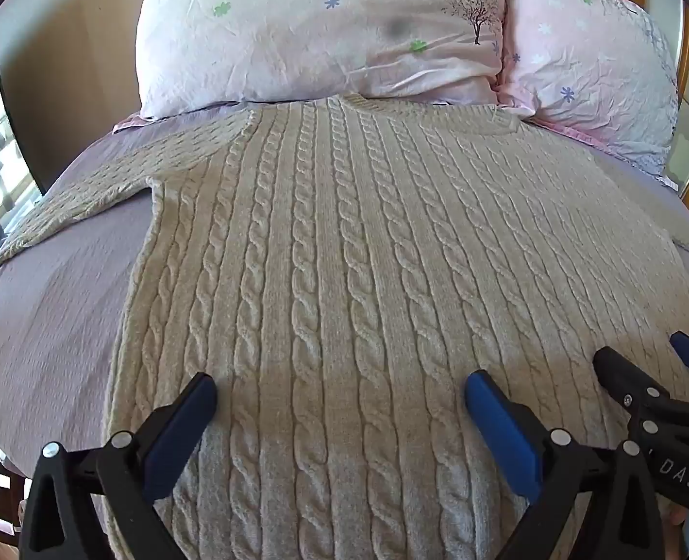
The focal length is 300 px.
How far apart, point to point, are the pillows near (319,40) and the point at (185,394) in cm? 36.7
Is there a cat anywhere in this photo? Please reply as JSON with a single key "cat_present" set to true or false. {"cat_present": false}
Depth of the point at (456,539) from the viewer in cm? 7.0
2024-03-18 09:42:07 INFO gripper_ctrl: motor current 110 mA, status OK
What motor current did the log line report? 110 mA
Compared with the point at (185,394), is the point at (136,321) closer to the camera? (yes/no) No.
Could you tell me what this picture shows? A beige cable-knit sweater is laid out flat in front of two patterned pillows, with black and blue gripper fingers reaching in from the bottom of the view.
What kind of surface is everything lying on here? It's a bed with a plain purplish-grey cover.
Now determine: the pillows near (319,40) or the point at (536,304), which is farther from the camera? pillows near (319,40)
